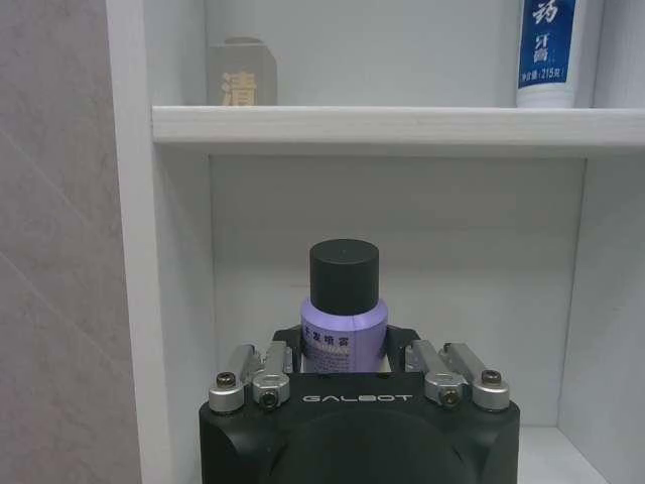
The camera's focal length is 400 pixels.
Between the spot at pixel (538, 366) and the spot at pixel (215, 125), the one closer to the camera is the spot at pixel (215, 125).
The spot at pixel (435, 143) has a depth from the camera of 7 inches.
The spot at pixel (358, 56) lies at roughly 10 inches from the camera.
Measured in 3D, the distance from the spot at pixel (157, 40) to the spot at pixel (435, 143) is 6 inches.
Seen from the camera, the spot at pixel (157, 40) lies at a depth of 7 inches.
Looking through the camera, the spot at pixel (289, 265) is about 11 inches away.
